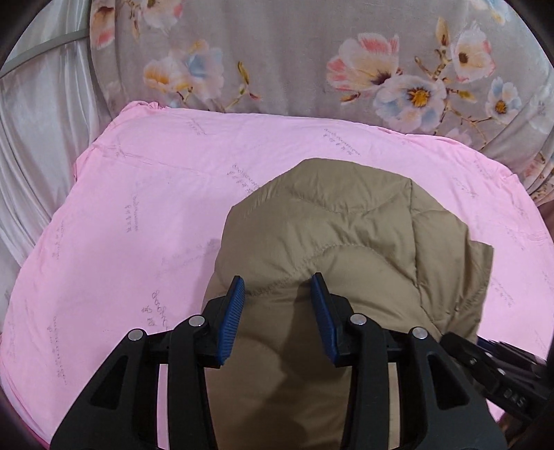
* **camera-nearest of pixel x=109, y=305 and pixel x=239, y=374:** Pixel x=239, y=374.
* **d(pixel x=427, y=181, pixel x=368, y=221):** 381 mm.
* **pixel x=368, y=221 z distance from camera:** 125 mm.
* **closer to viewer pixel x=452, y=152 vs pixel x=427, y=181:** Pixel x=427, y=181.
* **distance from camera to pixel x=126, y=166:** 369 mm.
